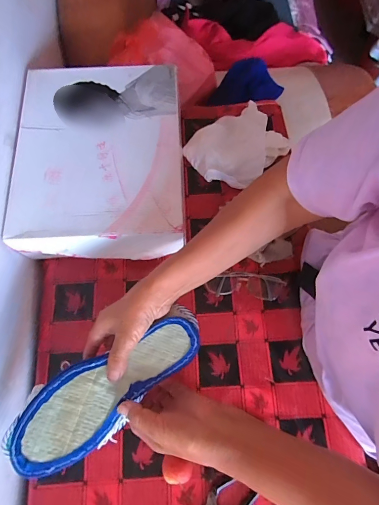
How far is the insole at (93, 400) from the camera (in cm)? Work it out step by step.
Edges: (10, 463), (197, 323)
Physical size: about 26.0 cm
Size in pixels = sqrt((197 - 10)^2 + (463 - 323)^2) = 234 px
Focal length: about 320 px
Distance = focal length * physical size / size in pixels = 320 * 26.0 / 234 = 35.6 cm
